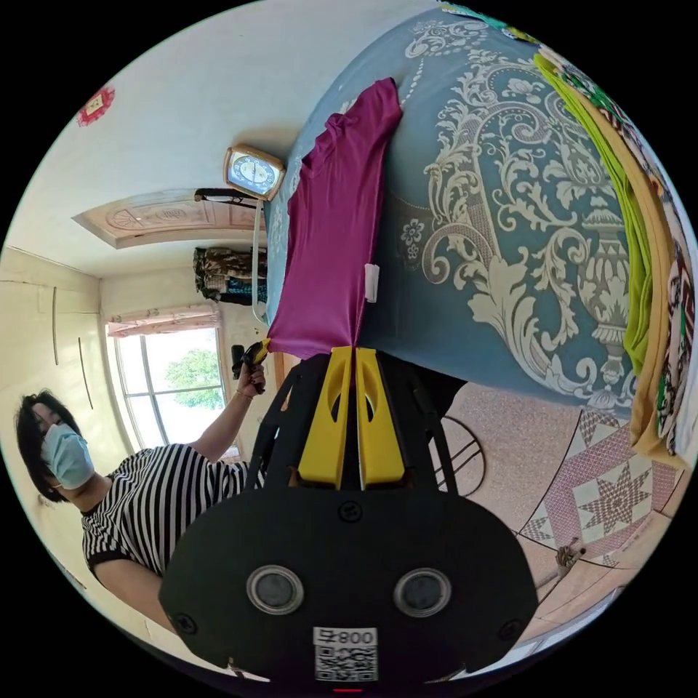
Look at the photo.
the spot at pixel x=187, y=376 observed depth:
3.123 metres
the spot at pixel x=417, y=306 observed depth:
0.249 metres
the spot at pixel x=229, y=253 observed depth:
2.182 metres
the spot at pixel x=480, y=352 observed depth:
0.183 metres
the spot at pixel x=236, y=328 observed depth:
3.284 metres
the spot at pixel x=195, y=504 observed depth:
0.260 metres
